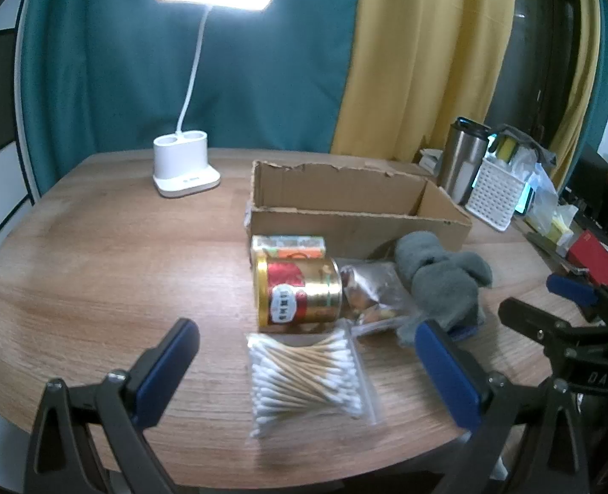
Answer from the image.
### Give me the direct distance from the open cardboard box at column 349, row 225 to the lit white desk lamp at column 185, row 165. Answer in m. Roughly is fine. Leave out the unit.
0.29

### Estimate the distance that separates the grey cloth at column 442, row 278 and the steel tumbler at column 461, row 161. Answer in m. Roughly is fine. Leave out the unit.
0.36

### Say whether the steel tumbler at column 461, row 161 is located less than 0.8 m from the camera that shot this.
Yes.

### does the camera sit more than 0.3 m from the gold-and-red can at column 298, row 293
No.

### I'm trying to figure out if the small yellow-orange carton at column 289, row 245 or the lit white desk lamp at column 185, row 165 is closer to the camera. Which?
small yellow-orange carton

